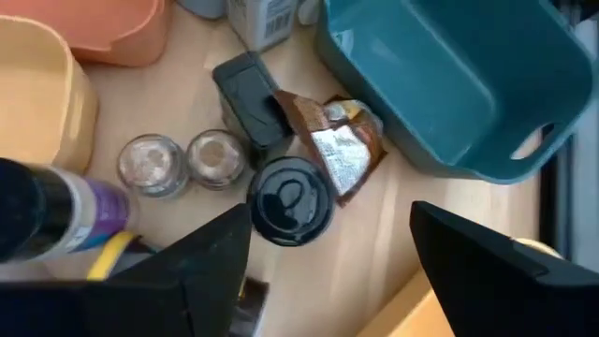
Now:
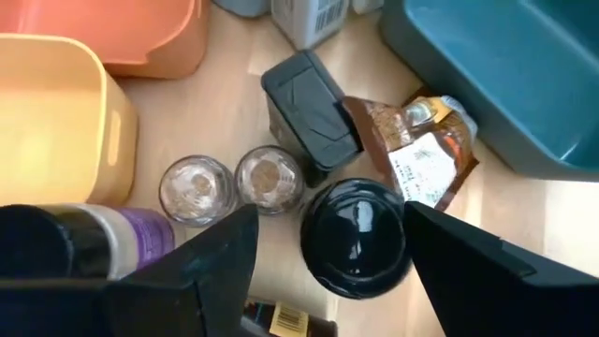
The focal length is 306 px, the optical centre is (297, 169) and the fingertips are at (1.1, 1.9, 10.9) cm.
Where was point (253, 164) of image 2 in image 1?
[203, 143]
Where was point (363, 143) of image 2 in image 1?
[293, 128]
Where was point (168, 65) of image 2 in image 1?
[131, 54]
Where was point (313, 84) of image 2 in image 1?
[254, 79]
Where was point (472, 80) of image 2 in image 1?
[375, 87]
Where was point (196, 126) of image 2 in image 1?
[154, 110]
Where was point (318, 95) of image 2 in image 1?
[258, 88]
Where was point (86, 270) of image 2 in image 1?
[52, 218]
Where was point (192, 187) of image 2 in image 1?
[148, 160]
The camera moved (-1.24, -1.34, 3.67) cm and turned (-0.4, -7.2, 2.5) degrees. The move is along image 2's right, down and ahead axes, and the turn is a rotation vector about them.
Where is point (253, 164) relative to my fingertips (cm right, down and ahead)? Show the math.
Same point in image 1: (203, 143)
Lens distortion: small
Without the rotation = (203, 143) rotated by (0.4, 7.2, -2.5) degrees = (243, 145)
Disparity in y = 145 − 164 = -19 px
Pixels from centre = 145 − 169 = -24 px
Depth = (focal length × move down − pixels from centre × move ahead) ÷ disparity = (306 × (-1.34) − (-24) × 3.67) ÷ (-19) = (-410.04 − (-88.08)) ÷ (-19) = -321.96 ÷ (-19) = 16.9 cm
Right of the camera = (x − centre x) × depth ÷ focal length = (253 − 297) × 16.9 ÷ 306 = -2.4 cm
Down from the camera = (y − centre y) × depth ÷ focal length = (164 − 169) × 16.9 ÷ 306 = -0.3 cm
Offset = (right, down, depth) − fingertips = (-2.4, -0.3, 16.9) − (1.1, 1.9, 10.9) = (-3.5, -2.2, 6.0) cm
Between the fingers? no
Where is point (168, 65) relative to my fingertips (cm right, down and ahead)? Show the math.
Same point in image 1: (131, 54)
Lens distortion: small
Without the rotation = (131, 54) rotated by (0.4, 7.2, -2.5) degrees = (173, 64)
Disparity in x = 173 − 168 = 5 px, too small to triangulate
Estimated depth ≈ 19.9 cm
Right of the camera = (x − centre x) × depth ÷ focal length = (168 − 297) × 19.9 ÷ 306 = -8.4 cm
Down from the camera = (y − centre y) × depth ÷ focal length = (65 − 169) × 19.9 ÷ 306 = -6.8 cm
Offset = (right, down, depth) − fingertips = (-8.4, -6.8, 19.9) − (1.1, 1.9, 10.9) = (-9.5, -8.7, 9.0) cm
Between the fingers? no
